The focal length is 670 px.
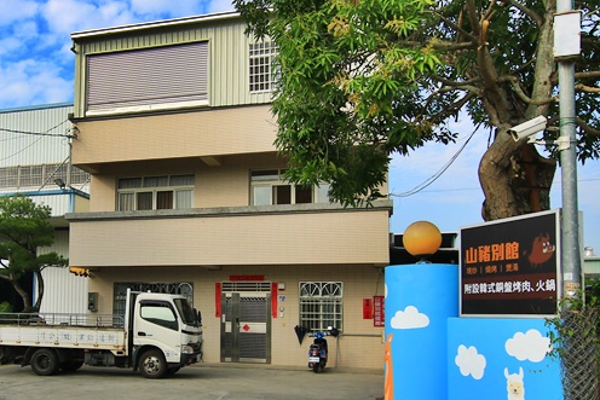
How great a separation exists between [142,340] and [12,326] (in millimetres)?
3534

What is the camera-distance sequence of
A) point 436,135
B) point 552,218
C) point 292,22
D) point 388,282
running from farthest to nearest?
point 436,135 → point 292,22 → point 388,282 → point 552,218

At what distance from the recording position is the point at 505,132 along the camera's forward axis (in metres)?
9.63

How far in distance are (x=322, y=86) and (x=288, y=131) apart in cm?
115

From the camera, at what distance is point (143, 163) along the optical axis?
21647mm

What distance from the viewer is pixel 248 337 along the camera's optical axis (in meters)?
21.1

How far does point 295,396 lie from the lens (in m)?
13.8

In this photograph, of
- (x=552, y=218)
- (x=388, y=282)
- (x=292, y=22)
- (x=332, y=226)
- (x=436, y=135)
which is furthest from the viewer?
(x=332, y=226)

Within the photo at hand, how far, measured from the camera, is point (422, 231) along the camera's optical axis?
8.24 m

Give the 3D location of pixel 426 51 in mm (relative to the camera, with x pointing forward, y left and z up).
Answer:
(8433, -1413, 1706)

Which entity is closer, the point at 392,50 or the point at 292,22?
the point at 392,50

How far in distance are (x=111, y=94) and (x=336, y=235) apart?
28.8 feet

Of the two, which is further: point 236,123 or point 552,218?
point 236,123

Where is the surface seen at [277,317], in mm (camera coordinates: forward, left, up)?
(21102, 726, -3685)

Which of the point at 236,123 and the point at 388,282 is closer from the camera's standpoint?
the point at 388,282

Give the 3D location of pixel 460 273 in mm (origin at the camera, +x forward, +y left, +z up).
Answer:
(7803, -1719, -832)

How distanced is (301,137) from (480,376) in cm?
453

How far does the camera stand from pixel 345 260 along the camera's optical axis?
64.9 feet

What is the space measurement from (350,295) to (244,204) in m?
4.29

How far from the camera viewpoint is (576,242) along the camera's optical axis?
21.8 ft

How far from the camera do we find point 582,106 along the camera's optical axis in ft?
37.6

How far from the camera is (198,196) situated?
2175 centimetres

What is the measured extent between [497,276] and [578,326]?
119 centimetres
